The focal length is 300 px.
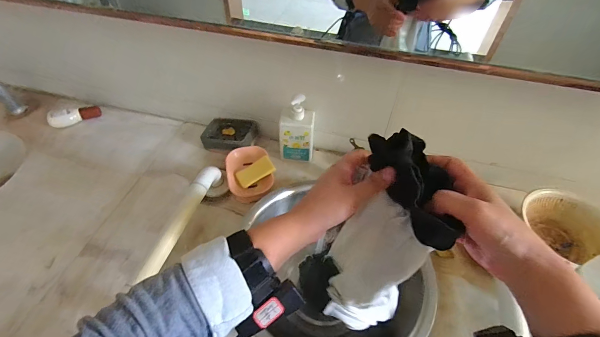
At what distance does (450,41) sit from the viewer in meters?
1.105

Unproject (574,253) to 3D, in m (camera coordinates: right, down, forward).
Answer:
(0.562, 0.174, 0.622)

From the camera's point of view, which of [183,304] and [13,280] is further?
[13,280]

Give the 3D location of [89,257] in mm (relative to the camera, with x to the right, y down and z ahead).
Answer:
(-417, 177, 601)

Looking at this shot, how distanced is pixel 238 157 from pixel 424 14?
541 millimetres

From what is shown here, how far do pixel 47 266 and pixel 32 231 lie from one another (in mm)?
100

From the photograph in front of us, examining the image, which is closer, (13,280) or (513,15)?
(13,280)

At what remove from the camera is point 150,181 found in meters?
0.718

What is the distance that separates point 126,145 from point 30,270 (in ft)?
1.150

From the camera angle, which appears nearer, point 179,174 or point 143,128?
point 179,174

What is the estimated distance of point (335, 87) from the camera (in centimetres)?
102.1

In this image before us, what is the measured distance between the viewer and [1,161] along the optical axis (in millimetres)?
883

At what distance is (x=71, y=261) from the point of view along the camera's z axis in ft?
1.950

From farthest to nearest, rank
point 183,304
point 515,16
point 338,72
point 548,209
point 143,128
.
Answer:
point 515,16 → point 338,72 → point 143,128 → point 548,209 → point 183,304

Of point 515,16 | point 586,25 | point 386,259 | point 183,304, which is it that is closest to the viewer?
point 183,304

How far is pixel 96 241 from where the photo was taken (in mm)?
622

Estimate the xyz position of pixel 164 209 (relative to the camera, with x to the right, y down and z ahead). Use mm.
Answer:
(-301, 92, 677)

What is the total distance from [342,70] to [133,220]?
741mm

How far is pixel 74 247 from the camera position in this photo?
61.2cm

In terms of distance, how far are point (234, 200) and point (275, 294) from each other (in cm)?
42.1

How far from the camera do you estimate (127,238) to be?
2.042 feet

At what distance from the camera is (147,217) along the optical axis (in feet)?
2.130

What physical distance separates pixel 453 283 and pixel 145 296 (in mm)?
549
